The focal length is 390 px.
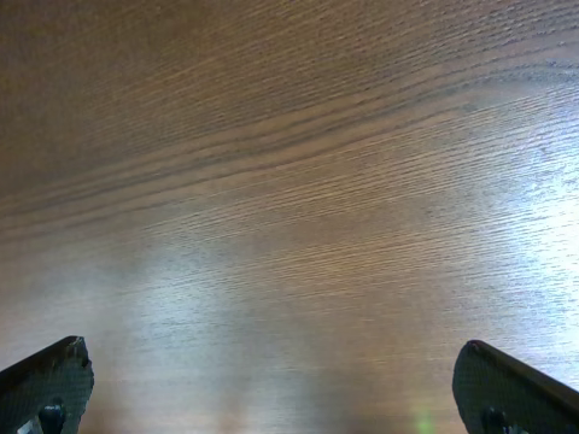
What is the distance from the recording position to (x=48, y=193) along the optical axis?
0.28 m

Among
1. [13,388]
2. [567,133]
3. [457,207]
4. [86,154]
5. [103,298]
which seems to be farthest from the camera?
[103,298]

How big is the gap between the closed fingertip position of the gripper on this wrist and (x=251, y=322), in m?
0.23

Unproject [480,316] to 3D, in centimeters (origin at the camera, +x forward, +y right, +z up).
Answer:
(27.1, 13.0, -6.8)

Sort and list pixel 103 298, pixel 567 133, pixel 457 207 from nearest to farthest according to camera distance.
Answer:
pixel 567 133
pixel 457 207
pixel 103 298

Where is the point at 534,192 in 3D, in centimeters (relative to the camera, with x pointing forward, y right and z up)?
(22.2, 13.6, 1.4)

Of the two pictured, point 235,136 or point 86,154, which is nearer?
point 235,136

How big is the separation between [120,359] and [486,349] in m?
0.37

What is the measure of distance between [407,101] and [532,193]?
0.09 metres

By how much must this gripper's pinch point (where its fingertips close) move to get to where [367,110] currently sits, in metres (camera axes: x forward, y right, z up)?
(0.119, 0.046, 0.093)

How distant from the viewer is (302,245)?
0.27 meters

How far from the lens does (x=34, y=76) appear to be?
0.24 metres

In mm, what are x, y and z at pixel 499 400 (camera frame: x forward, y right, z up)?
(79, 42, -37)

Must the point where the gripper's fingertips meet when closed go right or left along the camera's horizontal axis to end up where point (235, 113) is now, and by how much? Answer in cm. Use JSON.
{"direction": "left", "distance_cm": 2.7}

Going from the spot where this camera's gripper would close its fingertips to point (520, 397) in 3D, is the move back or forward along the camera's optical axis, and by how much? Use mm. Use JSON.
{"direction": "back", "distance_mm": 22}

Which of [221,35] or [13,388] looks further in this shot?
[221,35]

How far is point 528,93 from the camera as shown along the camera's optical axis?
0.20 meters

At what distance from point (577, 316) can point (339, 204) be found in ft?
0.56

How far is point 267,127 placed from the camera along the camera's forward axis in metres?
0.23

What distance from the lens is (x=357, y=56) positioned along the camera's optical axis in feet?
0.66

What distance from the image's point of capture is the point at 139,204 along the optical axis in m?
0.27

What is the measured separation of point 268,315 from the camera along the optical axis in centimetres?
30.6

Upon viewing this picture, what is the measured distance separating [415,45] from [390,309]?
17.4 cm

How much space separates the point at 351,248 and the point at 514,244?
0.317 ft

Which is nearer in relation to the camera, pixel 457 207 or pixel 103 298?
pixel 457 207

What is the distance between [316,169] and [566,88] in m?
0.13

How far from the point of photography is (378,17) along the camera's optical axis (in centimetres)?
19.1
